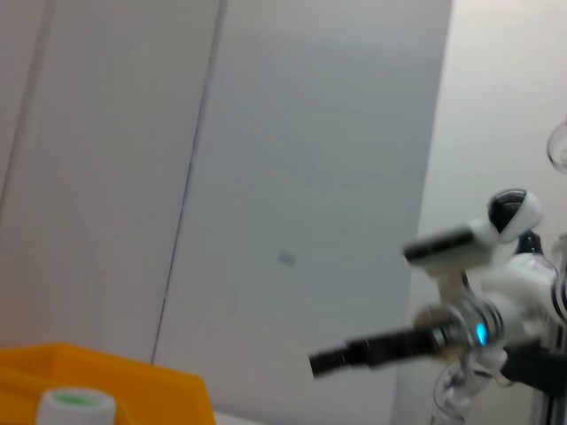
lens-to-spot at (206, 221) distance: 934 mm
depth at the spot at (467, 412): 1909 mm
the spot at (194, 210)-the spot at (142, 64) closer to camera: The spot at (142, 64)
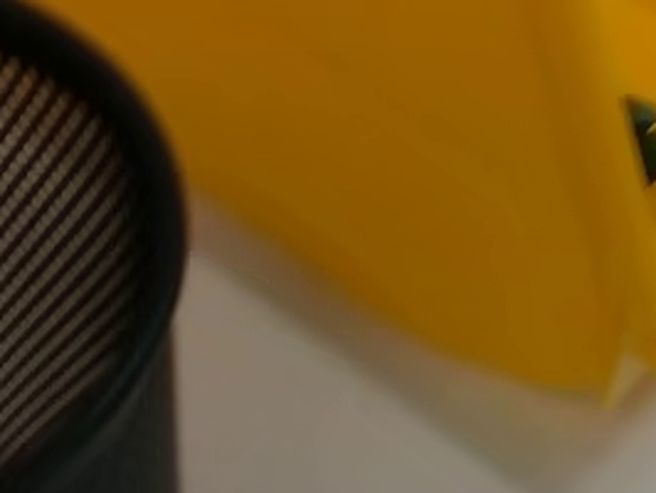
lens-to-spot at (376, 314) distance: 286 mm
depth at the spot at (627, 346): 231 mm
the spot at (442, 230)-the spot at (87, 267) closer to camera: The spot at (87, 267)
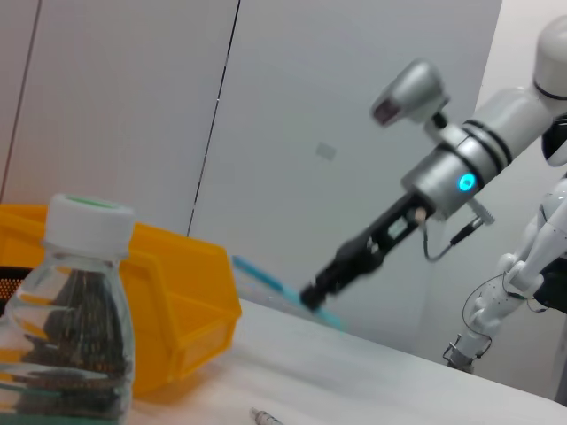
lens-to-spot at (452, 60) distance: 819 mm
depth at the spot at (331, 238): 864 mm
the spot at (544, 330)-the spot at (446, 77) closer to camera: The spot at (446, 77)
